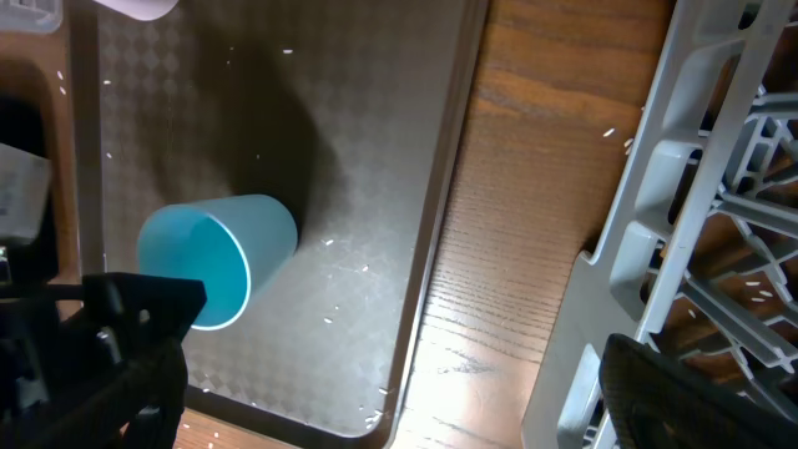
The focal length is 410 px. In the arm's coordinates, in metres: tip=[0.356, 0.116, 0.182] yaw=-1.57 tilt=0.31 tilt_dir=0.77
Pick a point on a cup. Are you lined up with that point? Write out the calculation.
Cup: pixel (218, 255)
Going straight down, the gripper lands at: (457, 216)
Offset right in the image ≈ -0.161 m
Offset up in the image ≈ -0.028 m
Image right, in the arm's axes = (cos(yaw), sin(yaw)) = (cos(-1.57), sin(-1.57)) = (0.001, -1.000)
Image up, in the arm's axes = (-sin(yaw), cos(yaw)) = (1.000, 0.001)
Move = offset right × image right + offset up × image up = -0.161 × (0.001, -1.000) + (-0.028) × (1.000, 0.001) = (-0.028, 0.161) m
Goal = tip + move = (0.356, 0.116) + (-0.028, 0.161) = (0.328, 0.277) m
Length of the move = √((-0.028)² + 0.161²) = 0.163 m
Lined up (within 0.02 m)? 0.163 ≥ 0.02, so no
